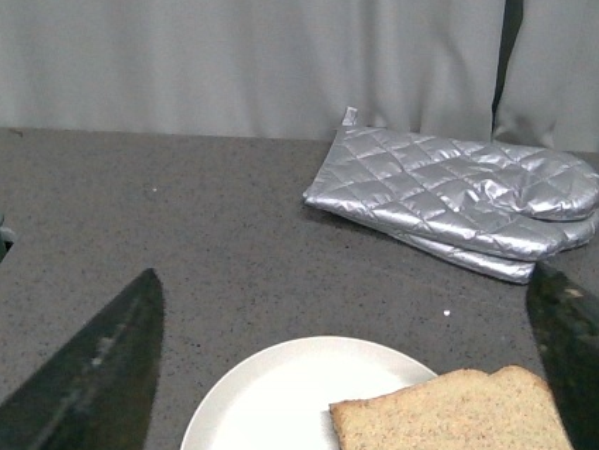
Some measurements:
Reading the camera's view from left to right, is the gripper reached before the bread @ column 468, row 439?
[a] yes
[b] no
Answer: a
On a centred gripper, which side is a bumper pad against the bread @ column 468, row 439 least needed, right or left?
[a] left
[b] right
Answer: a
